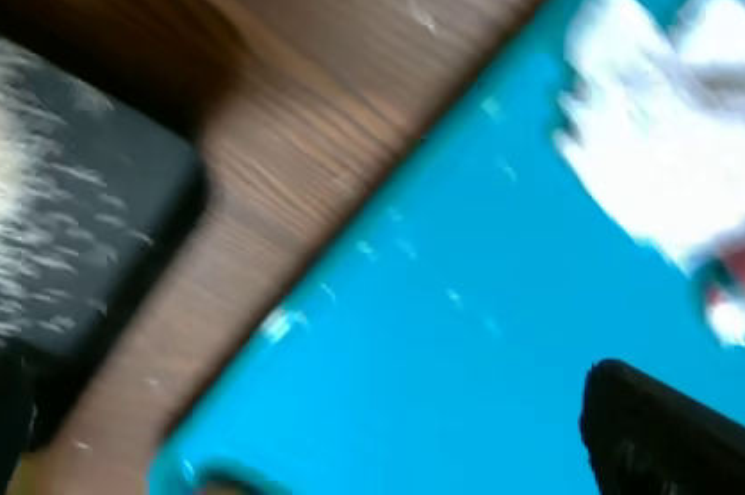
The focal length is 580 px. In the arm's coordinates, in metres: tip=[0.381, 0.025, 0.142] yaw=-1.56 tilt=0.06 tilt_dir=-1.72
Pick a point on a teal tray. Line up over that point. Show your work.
Teal tray: pixel (396, 390)
Where the gripper would land: (284, 91)
Error right in the image ≈ 0.058 m
Error up in the image ≈ -0.165 m
Image right, in the arm's axes = (cos(yaw), sin(yaw)) = (cos(-1.56), sin(-1.56)) = (0.011, -1.000)
Image up, in the arm's axes = (-sin(yaw), cos(yaw)) = (1.000, 0.011)
Move = error right · image right + error up · image up = 0.058 · (0.011, -1.000) + (-0.165) · (1.000, 0.011) = (-0.164, -0.060) m
New position = tip + move = (0.381, 0.025) + (-0.164, -0.060) = (0.217, -0.035) m
Length of the move = √((-0.164)² + (-0.060)²) = 0.175 m
Lined up before moving (within 0.02 m)? 0.175 ≥ 0.02, so no
